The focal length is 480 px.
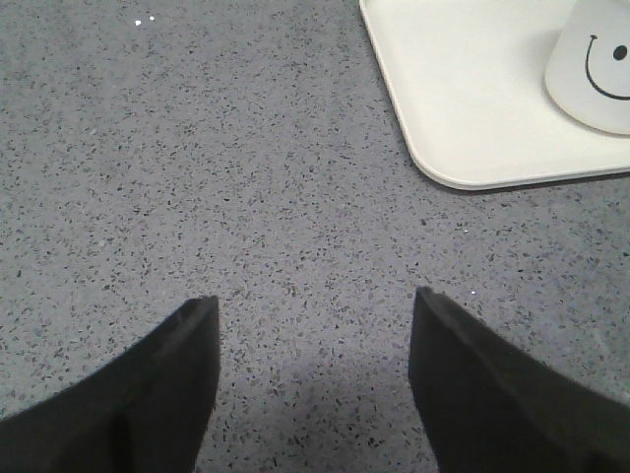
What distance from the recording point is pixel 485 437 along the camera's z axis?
8.2 centimetres

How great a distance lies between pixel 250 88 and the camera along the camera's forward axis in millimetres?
342

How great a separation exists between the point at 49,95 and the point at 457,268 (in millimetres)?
293

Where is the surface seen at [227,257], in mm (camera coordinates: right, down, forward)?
(-48, 24, 264)

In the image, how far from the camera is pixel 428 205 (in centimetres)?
28.4

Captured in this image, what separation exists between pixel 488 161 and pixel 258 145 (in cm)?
14.6

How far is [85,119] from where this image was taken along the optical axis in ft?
1.06

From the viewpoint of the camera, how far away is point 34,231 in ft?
0.90

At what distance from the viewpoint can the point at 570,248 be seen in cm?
26.8

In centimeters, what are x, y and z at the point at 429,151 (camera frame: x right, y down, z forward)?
(7.2, -4.0, 30.7)

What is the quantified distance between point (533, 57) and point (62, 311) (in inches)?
13.84

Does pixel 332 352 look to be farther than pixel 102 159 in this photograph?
No

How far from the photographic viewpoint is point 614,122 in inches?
11.82

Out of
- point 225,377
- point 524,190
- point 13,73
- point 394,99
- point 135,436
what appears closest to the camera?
point 135,436

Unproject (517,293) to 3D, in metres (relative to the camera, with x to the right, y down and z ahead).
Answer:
(0.105, 0.041, 0.253)

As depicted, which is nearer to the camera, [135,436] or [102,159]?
[135,436]

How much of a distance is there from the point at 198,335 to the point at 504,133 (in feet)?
0.89

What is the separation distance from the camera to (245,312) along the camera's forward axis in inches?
9.67

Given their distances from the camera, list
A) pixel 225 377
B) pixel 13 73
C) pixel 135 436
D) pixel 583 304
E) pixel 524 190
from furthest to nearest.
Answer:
pixel 13 73 > pixel 524 190 > pixel 583 304 > pixel 225 377 > pixel 135 436

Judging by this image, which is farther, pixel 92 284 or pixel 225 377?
pixel 92 284

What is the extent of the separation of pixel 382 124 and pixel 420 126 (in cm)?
2.5

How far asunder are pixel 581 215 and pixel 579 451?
0.25 meters

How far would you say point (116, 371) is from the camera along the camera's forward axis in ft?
0.26
